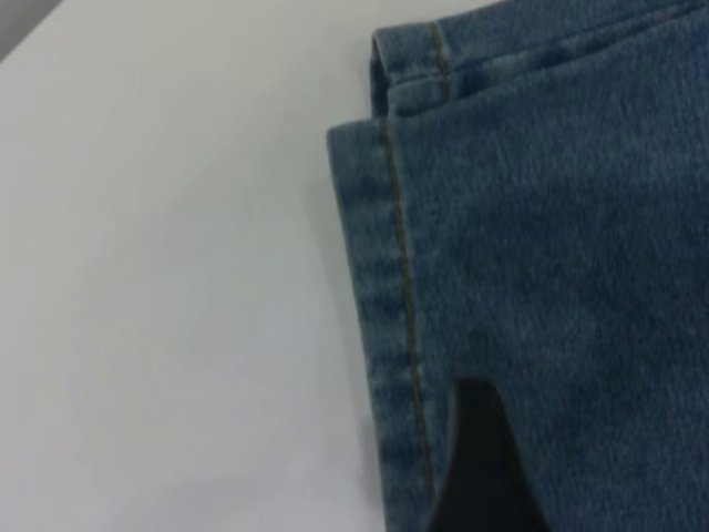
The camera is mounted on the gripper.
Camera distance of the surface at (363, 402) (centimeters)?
16.6 centimeters

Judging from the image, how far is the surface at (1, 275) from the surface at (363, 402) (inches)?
5.0 inches

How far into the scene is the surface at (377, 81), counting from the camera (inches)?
7.0 inches

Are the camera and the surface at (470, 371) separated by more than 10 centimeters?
yes

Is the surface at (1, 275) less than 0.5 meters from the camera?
yes

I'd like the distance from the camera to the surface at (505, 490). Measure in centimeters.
8.9 centimeters

